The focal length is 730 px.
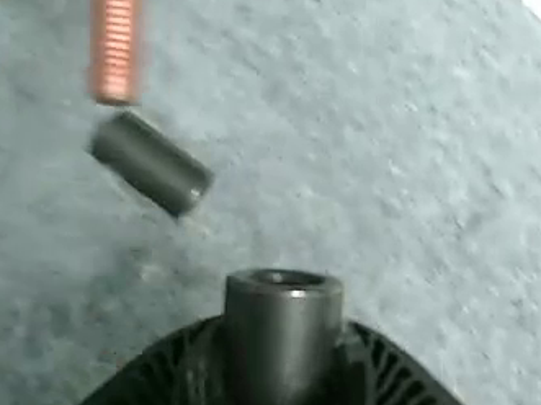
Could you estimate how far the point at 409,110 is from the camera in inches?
12.30

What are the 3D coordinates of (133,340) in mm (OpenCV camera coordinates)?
(-36, 36, 195)

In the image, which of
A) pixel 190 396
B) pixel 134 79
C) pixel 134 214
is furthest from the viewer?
pixel 134 214

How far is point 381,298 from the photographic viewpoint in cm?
24.1

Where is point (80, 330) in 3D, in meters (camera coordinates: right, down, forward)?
(-0.048, 0.032, 0.191)

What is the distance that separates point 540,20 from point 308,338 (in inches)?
14.34

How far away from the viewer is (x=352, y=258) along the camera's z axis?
245 millimetres

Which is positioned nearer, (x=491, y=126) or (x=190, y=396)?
(x=190, y=396)

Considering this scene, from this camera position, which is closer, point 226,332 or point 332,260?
point 226,332

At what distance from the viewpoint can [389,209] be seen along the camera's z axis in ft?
0.881

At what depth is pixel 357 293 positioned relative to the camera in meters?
0.237

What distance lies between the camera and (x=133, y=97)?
13.7cm

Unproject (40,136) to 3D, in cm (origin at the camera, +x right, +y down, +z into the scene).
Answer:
(-6.7, -1.9, 22.2)

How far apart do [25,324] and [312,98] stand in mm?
146

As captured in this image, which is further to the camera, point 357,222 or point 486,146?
point 486,146

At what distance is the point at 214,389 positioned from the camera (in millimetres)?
116

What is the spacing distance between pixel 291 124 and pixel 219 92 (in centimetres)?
2.9

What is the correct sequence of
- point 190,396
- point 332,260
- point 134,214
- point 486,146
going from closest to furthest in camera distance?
1. point 190,396
2. point 134,214
3. point 332,260
4. point 486,146

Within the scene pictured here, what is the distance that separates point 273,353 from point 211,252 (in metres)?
0.110

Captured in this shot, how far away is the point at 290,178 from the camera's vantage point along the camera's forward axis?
0.256m

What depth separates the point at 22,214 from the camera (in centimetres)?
20.3

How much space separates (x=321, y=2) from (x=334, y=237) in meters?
0.134
